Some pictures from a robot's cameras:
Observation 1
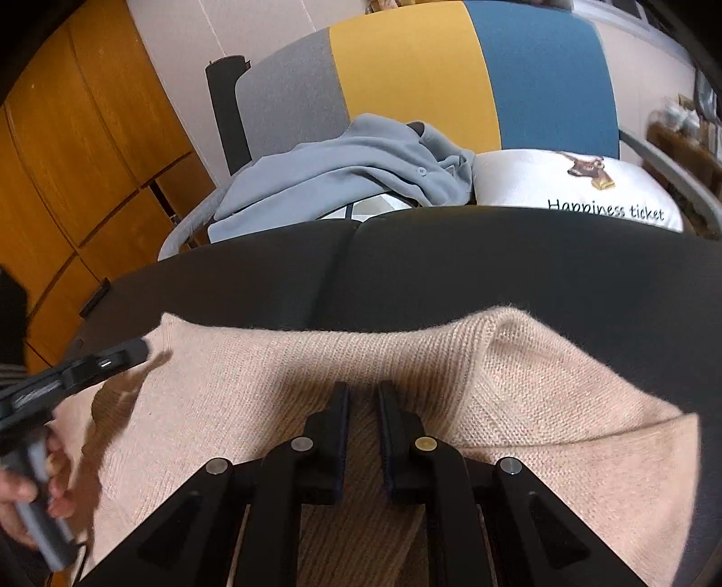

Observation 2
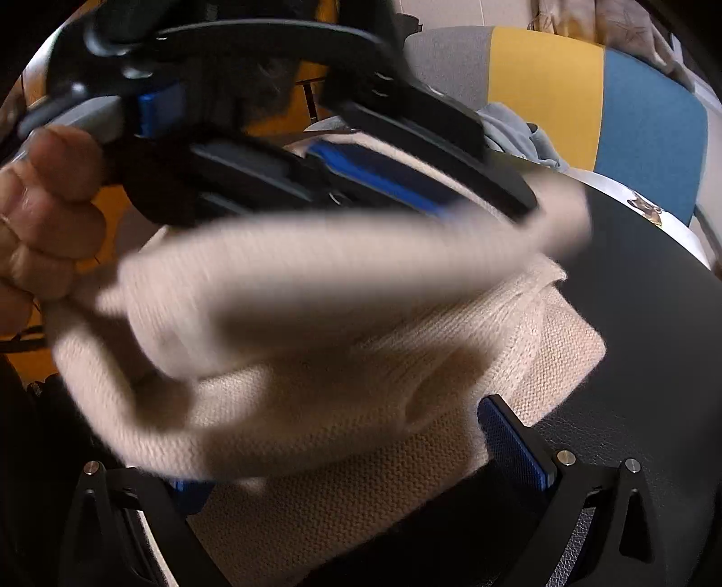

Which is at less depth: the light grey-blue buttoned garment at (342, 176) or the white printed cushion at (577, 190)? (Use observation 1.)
The white printed cushion.
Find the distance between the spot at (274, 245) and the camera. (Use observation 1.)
294 millimetres.
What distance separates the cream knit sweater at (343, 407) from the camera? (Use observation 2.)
102 millimetres.
